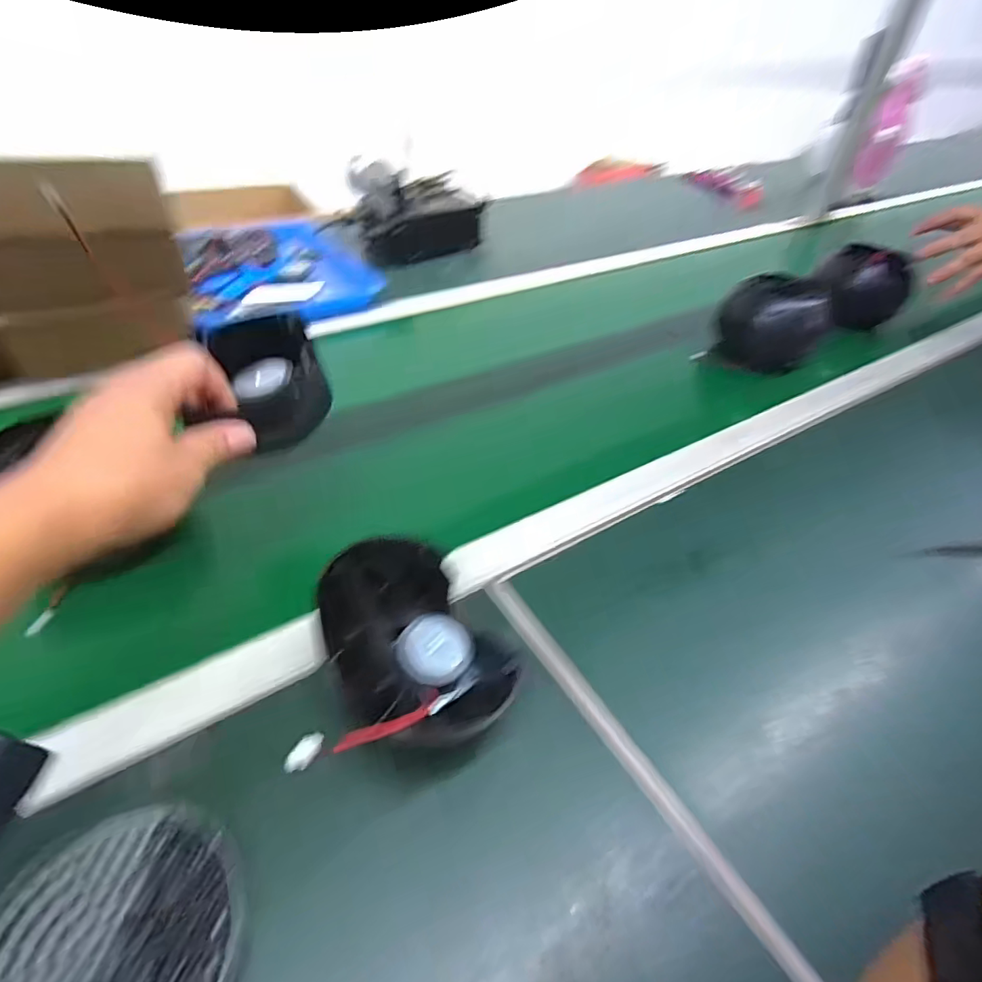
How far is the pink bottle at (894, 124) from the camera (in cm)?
104.9
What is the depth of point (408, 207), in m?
0.82
